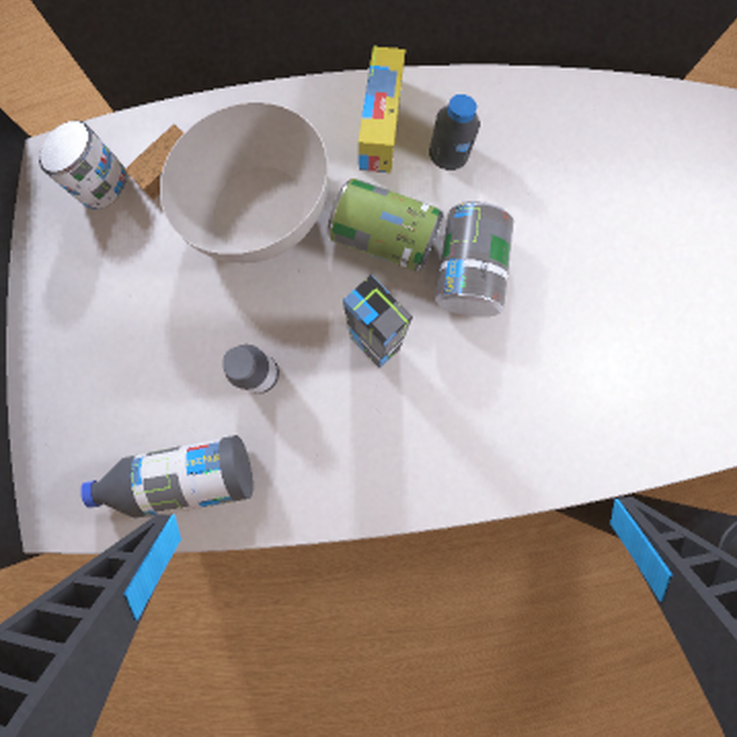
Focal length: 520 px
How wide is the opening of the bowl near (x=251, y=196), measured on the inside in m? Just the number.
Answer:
0.18
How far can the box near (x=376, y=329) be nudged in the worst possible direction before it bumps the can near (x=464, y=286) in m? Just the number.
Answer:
0.06
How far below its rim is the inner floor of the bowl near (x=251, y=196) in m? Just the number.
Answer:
0.09
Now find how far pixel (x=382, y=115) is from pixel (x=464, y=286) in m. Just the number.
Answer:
0.22
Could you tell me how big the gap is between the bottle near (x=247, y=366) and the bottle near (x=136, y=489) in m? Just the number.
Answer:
0.05
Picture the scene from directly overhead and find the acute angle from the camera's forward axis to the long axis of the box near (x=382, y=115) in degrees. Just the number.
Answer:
6
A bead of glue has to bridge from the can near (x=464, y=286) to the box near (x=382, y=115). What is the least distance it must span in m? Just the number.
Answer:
0.09
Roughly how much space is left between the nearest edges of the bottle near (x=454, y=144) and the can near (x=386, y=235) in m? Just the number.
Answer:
0.07
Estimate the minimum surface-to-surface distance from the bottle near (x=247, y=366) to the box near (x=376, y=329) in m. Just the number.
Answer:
0.09
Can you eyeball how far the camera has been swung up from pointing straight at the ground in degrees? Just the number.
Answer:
6
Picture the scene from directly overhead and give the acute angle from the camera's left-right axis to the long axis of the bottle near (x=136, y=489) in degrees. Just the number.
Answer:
12
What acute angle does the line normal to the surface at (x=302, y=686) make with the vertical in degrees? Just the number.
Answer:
0
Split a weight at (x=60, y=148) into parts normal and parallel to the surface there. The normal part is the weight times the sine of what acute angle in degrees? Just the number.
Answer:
90
